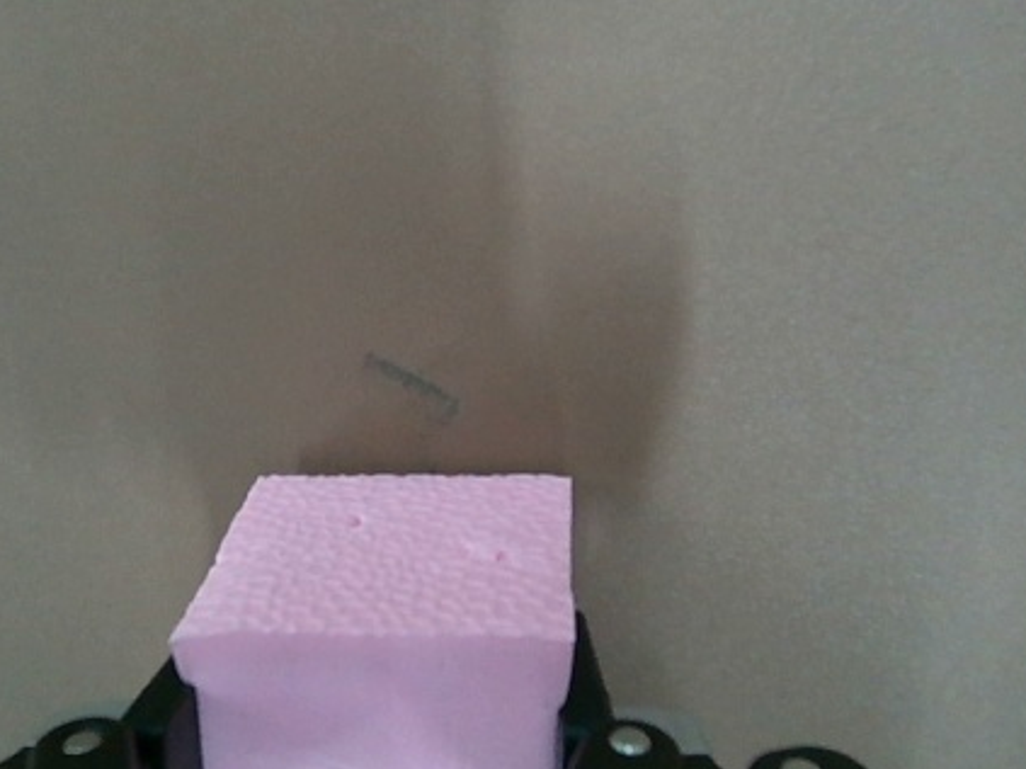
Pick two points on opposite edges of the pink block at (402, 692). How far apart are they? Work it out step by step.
Real size ~ 4.8 cm
Endpoints: (200, 692), (563, 692)
Size in the image = 563 - 200 = 363 px
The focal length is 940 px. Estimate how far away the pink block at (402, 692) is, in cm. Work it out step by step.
Distance from the camera = focal length * real size / size in the image = 940 * 4.8 / 363 = 12.4 cm
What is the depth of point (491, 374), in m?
0.178
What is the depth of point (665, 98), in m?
0.165
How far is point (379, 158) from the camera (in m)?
0.173
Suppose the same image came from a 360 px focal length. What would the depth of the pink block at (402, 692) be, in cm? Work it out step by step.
Distance from the camera = focal length * real size / size in the image = 360 * 4.8 / 363 = 4.8 cm
